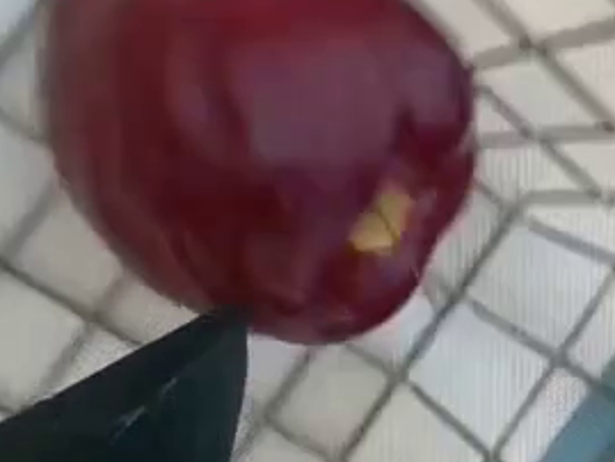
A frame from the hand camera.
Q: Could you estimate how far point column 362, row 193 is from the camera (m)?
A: 0.111 m
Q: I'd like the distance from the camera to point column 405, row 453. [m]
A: 0.211 m
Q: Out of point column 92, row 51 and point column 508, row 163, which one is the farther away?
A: Point column 508, row 163
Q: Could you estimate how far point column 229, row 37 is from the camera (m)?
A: 0.108 m
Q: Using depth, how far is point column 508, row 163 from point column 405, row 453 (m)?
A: 0.088 m
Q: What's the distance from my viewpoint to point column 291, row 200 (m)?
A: 0.110 m
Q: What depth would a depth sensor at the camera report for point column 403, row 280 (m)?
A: 0.125 m
